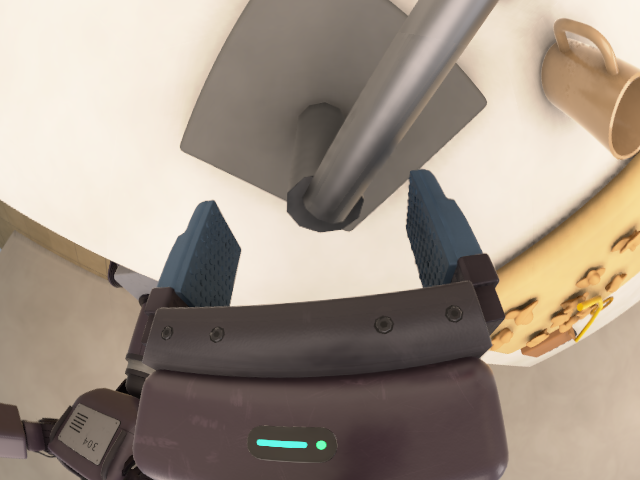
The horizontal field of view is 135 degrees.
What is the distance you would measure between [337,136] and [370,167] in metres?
0.02

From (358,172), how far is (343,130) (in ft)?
0.05

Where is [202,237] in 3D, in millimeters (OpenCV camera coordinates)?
(-49, -1, 107)

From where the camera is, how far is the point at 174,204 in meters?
0.28

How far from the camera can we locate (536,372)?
6.019 ft

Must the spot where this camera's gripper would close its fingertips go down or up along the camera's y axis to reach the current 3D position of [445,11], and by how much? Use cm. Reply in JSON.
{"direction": "up", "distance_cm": 5.4}

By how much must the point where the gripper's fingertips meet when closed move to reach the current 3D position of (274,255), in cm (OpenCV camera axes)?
(-5.6, 3.3, 21.7)

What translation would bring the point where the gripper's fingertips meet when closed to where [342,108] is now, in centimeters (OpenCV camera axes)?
(1.8, -7.9, 4.2)

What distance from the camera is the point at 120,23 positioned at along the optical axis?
0.13m

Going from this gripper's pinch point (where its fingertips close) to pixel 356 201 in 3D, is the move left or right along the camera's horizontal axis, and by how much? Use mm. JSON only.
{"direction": "right", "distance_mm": 18}

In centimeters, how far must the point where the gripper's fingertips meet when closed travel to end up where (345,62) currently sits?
10.4

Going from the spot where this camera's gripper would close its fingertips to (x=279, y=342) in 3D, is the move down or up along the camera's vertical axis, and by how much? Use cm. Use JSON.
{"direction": "down", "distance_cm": 3.8}

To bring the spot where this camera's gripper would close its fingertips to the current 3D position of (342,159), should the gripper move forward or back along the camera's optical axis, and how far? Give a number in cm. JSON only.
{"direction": "back", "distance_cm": 3.5}

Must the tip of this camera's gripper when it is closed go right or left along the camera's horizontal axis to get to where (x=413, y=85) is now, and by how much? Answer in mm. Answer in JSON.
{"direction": "right", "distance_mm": 32}

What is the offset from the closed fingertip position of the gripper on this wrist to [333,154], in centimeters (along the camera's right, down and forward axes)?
(0.8, -1.9, -3.3)

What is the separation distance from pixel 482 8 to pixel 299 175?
0.10 meters

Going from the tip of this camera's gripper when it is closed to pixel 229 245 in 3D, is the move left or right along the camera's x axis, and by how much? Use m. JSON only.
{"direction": "left", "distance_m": 0.044}

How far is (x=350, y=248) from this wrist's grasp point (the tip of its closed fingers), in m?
0.21

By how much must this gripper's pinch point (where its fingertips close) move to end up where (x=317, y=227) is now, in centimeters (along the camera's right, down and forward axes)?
(0.1, 0.7, 0.2)

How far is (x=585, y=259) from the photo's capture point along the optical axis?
0.29 metres
